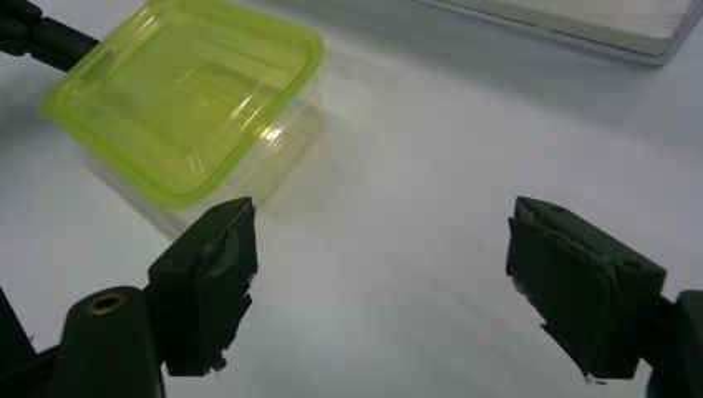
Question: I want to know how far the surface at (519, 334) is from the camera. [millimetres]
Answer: It's about 144 millimetres away.

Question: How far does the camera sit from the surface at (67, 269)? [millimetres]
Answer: About 214 millimetres from the camera.

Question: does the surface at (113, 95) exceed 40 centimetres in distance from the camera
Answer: No.

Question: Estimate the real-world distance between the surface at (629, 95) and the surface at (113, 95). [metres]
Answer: That's roughly 0.275 metres.

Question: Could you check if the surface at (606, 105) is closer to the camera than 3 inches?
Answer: No.

